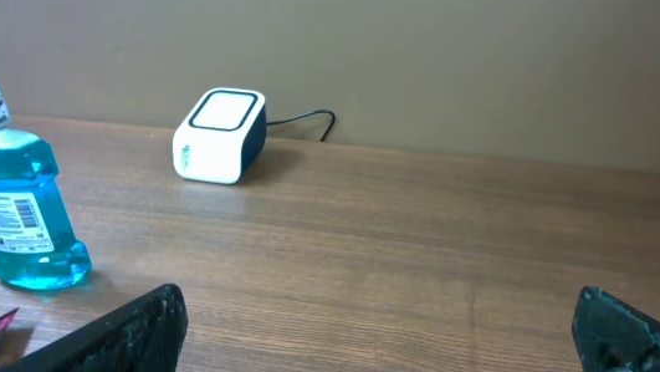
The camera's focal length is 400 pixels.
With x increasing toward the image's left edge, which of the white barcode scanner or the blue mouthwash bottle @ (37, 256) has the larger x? the blue mouthwash bottle
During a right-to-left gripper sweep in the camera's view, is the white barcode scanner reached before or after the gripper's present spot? after
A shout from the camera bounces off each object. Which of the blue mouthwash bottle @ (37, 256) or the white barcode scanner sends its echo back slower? the white barcode scanner
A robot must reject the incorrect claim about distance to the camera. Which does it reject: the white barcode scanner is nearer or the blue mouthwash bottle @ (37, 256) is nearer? the white barcode scanner is nearer
